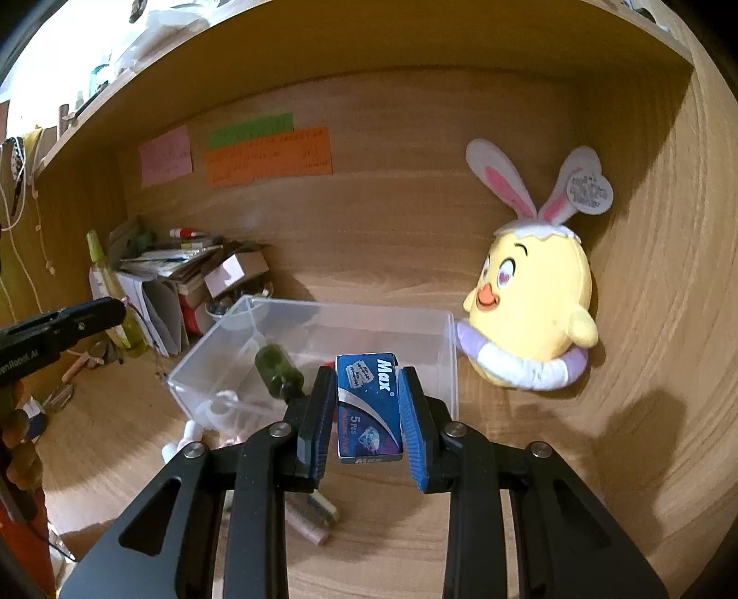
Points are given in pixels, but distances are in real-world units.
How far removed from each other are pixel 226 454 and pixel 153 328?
362 mm

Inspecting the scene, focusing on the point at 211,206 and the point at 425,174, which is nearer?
the point at 425,174

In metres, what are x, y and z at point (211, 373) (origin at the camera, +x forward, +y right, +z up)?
(0.277, -0.169, -0.075)

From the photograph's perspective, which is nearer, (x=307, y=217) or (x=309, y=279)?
(x=307, y=217)

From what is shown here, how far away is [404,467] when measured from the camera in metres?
0.222

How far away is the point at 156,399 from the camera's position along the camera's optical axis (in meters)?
0.290

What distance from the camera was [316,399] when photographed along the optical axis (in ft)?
0.314

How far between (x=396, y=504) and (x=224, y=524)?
138 mm

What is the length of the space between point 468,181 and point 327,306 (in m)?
0.227

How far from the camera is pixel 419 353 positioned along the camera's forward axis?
33.2cm

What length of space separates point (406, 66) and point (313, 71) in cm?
11.1

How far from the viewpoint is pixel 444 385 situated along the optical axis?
0.818 feet

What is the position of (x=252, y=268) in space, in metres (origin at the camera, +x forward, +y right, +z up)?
(0.381, -0.158, 0.054)

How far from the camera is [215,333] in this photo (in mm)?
287

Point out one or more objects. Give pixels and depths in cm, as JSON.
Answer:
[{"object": "dark green bottle", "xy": [276, 371], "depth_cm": 27.8}]

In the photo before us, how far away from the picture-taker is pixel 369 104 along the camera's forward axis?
28.0cm

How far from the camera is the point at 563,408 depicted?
0.248 metres

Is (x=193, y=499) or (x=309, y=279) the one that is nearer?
(x=193, y=499)
